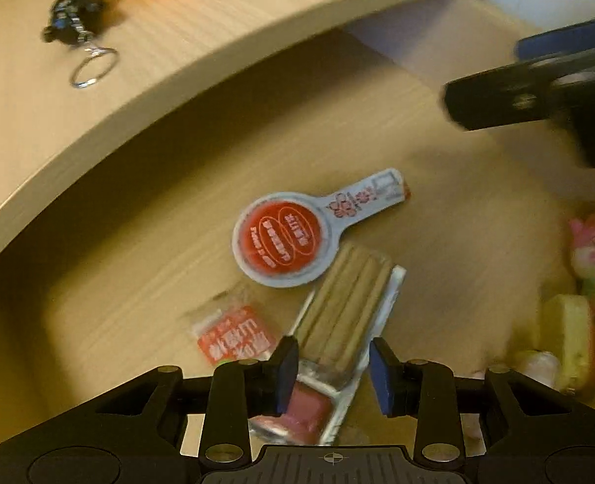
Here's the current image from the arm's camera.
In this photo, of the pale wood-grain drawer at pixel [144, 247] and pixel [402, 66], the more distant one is pixel [402, 66].
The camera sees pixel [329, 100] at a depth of 284 mm.
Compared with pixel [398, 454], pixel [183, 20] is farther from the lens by 91 mm.
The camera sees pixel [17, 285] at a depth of 233 mm.
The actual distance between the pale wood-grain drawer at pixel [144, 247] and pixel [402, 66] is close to 260 mm.
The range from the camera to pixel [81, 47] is 153 mm.
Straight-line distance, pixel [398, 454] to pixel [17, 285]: 302 mm.
